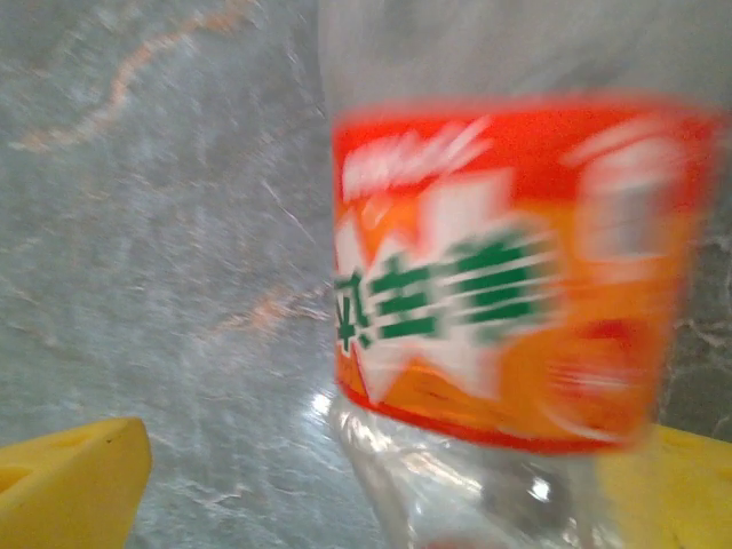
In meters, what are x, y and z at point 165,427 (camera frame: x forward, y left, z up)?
(0.190, 0.088, -0.067)

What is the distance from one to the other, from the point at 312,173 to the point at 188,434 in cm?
12.2

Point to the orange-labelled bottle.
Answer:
[503, 276]

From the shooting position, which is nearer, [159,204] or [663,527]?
[663,527]

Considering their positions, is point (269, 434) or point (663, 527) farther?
point (269, 434)

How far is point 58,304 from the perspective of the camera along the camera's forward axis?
0.736ft

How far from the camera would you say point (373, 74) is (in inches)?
4.80

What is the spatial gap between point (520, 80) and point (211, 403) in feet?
0.50

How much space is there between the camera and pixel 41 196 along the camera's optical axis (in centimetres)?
22.0

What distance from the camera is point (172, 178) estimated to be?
16.9 cm

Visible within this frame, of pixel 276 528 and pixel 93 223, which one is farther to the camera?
pixel 93 223

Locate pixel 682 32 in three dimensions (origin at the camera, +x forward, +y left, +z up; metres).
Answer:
(0.088, -0.062, 0.047)

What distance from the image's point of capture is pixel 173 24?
0.16m

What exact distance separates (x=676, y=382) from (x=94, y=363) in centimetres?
23.2

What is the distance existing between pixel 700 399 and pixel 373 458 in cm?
8.6

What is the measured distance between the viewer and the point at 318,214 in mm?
137

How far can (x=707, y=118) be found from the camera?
0.09 metres

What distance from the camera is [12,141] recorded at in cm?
22.9
